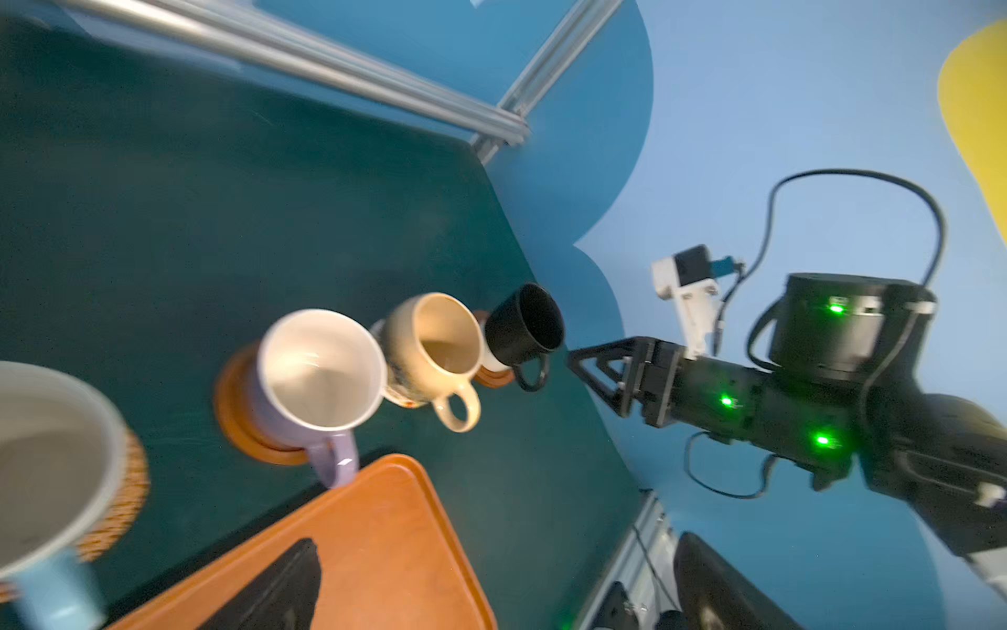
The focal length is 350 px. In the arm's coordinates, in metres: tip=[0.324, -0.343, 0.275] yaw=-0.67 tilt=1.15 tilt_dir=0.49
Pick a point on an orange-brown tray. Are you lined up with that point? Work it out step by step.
Orange-brown tray: pixel (396, 569)
Going straight down, the gripper lands at: (259, 562)
Error right in the picture ≈ 0.113 m
Error up in the picture ≈ -0.005 m
Picture right, in the arm's axes = (cos(yaw), sin(yaw)) = (cos(-0.67), sin(-0.67)) = (0.784, -0.621)
Picture up, in the arm's axes = (-sin(yaw), cos(yaw)) = (0.621, 0.784)
Move = error right × picture right + error up × picture up = 0.113 × (0.784, -0.621) + (-0.005) × (0.621, 0.784) = (0.085, -0.074) m
Target = tip + move = (0.324, -0.343) + (0.085, -0.074) = (0.409, -0.417) m
Distance to move = √(0.085² + (-0.074)²) = 0.113 m
Lined up (within 0.02 m)? 0.113 ≥ 0.02, so no
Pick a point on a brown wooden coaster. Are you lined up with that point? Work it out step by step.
Brown wooden coaster: pixel (232, 412)
Going straight down, the gripper lands at: (259, 562)
Error right in the picture ≈ -0.047 m
Error up in the picture ≈ 0.095 m
Picture right, in the arm's axes = (cos(yaw), sin(yaw)) = (cos(-0.67), sin(-0.67)) = (0.784, -0.621)
Picture up, in the arm's axes = (-sin(yaw), cos(yaw)) = (0.621, 0.784)
Move = error right × picture right + error up × picture up = -0.047 × (0.784, -0.621) + 0.095 × (0.621, 0.784) = (0.022, 0.104) m
Target = tip + move = (0.324, -0.343) + (0.022, 0.104) = (0.346, -0.239) m
Distance to move = √(0.022² + 0.104²) = 0.106 m
Lined up (within 0.02 m)? 0.106 ≥ 0.02, so no
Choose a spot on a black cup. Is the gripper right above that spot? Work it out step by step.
Black cup: pixel (526, 331)
Going straight down, the gripper lands at: (259, 562)
Error right in the picture ≈ 0.183 m
Error up in the picture ≈ 0.210 m
Picture right, in the arm's axes = (cos(yaw), sin(yaw)) = (cos(-0.67), sin(-0.67)) = (0.784, -0.621)
Picture up, in the arm's axes = (-sin(yaw), cos(yaw)) = (0.621, 0.784)
Move = error right × picture right + error up × picture up = 0.183 × (0.784, -0.621) + 0.210 × (0.621, 0.784) = (0.274, 0.051) m
Target = tip + move = (0.324, -0.343) + (0.274, 0.051) = (0.598, -0.292) m
Distance to move = √(0.274² + 0.051²) = 0.279 m
Lined up (within 0.02 m)? 0.279 ≥ 0.02, so no
